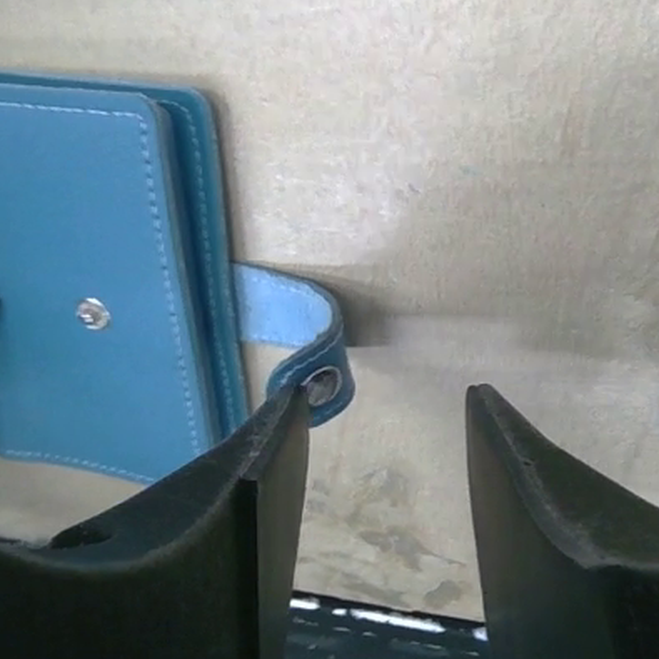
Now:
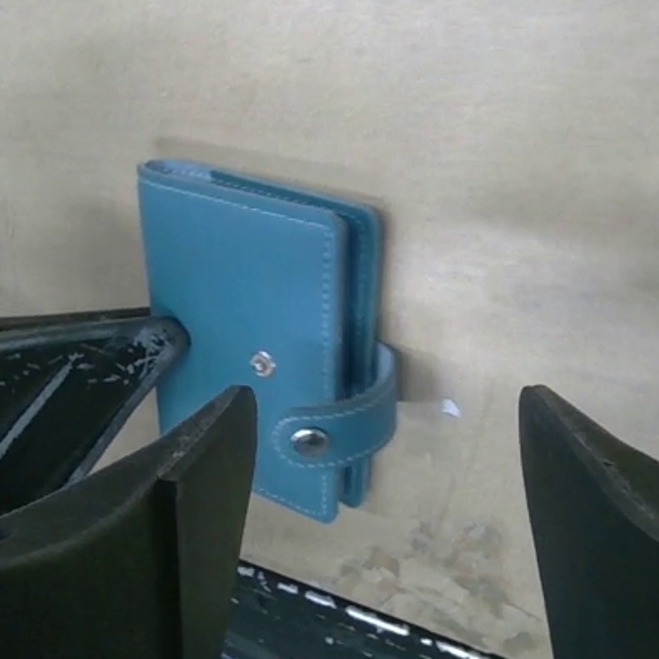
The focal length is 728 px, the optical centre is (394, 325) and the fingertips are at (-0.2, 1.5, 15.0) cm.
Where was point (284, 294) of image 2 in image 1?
[105, 217]
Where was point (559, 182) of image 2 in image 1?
[420, 25]
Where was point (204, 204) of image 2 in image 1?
out of view
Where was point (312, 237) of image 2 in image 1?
[126, 132]
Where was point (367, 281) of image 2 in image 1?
[207, 186]
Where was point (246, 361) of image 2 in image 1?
[71, 313]
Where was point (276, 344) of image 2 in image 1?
[105, 286]
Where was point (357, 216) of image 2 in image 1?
[180, 101]
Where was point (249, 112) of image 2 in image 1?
out of view
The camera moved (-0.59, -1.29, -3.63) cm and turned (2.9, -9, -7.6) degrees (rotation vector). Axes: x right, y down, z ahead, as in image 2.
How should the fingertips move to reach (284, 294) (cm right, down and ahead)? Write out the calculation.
Same point in image 1: (105, 217)
Lens distortion: small
With the camera's turn undone = (105, 217) rotated by (-2.9, 9, 7.6) degrees = (245, 231)
Shift in y = 231 − 294 = -63 px
Pixels from centre = 231 − 325 = -94 px
Depth = (focal length × move down − pixels from centre × move ahead) / shift = (728 × (-1.29) − (-94) × (-3.63)) / (-63) = (-939.12 − 341.22) / (-63) = -1280.34 / (-63) = 20.3 cm
Right of the camera = (x − centre x) × depth / focal length = (284 − 394) × 20.3 / 728 = -3.1 cm
Down from the camera = (y − centre y) × depth / focal length = (294 − 325) × 20.3 / 728 = -0.9 cm
Offset = (right, down, depth) − fingertips = (-3.1, -0.9, 20.3) − (-0.2, 1.5, 15.0) = (-2.9, -2.4, 5.3) cm
Between the fingers? no
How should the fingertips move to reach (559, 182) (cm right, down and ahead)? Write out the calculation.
Same point in image 1: (420, 25)
Lens distortion: small
With the camera's turn undone = (420, 25) rotated by (-2.9, 9, 7.6) degrees = (572, 75)
Shift in y = 75 − 182 = -107 px
Pixels from centre = 75 − 325 = -250 px
Depth = (focal length × move down − pixels from centre × move ahead) / shift = (728 × (-1.29) − (-250) × (-3.63)) / (-107) = (-939.12 − 907.5) / (-107) = -1846.62 / (-107) = 17.3 cm
Right of the camera = (x − centre x) × depth / focal length = (559 − 394) × 17.3 / 728 = 3.9 cm
Down from the camera = (y − centre y) × depth / focal length = (182 − 325) × 17.3 / 728 = -3.4 cm
Offset = (right, down, depth) − fingertips = (3.9, -3.4, 17.3) − (-0.2, 1.5, 15.0) = (4.1, -4.9, 2.3) cm
Between the fingers? no
